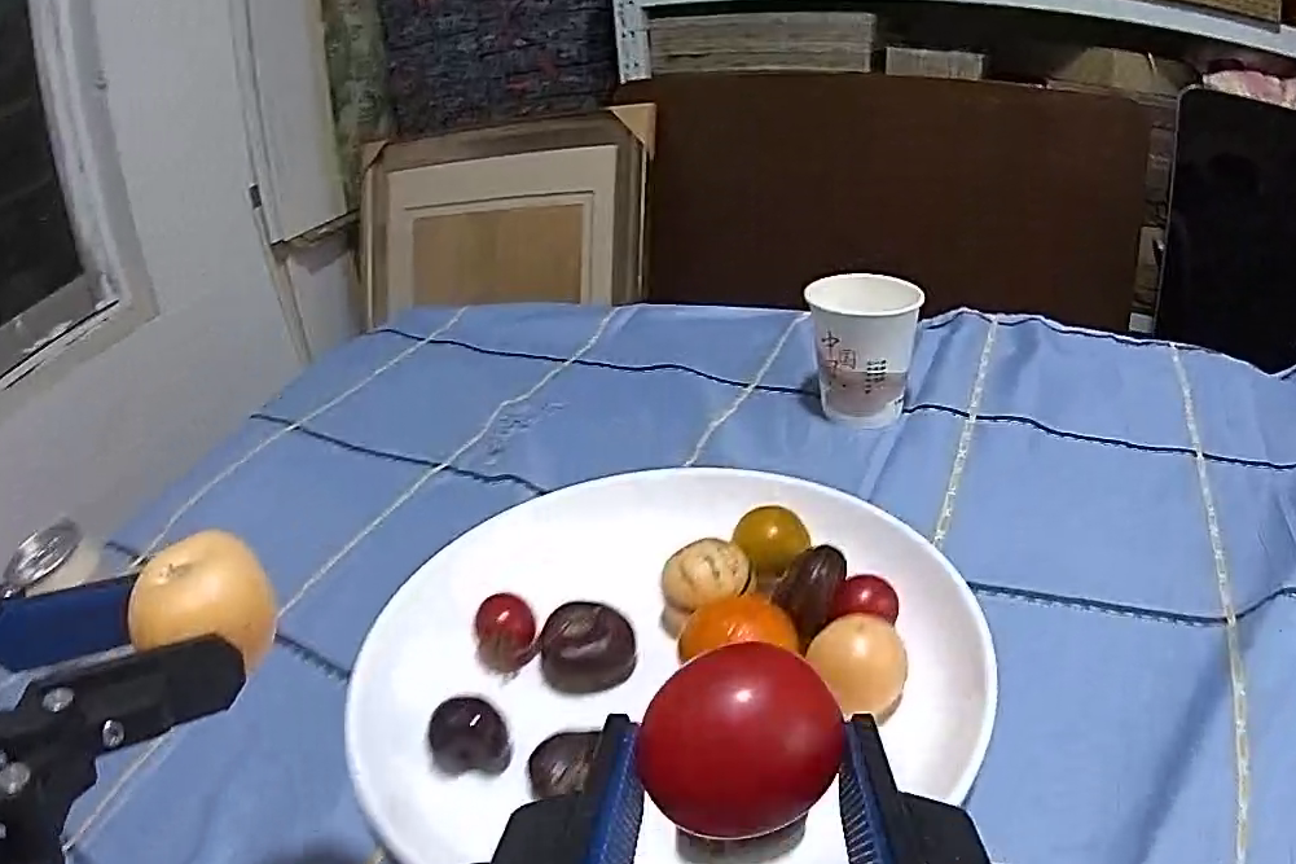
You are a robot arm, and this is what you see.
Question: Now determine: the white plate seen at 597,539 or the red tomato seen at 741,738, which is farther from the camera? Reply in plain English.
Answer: In this photo, of the white plate seen at 597,539 and the red tomato seen at 741,738, the more distant one is the white plate.

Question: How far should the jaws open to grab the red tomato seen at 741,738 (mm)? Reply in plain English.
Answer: For the red tomato seen at 741,738, the width is 31 mm.

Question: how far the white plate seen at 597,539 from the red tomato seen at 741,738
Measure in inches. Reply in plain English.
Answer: Measured point to point, the white plate seen at 597,539 and the red tomato seen at 741,738 are 11.5 in apart.

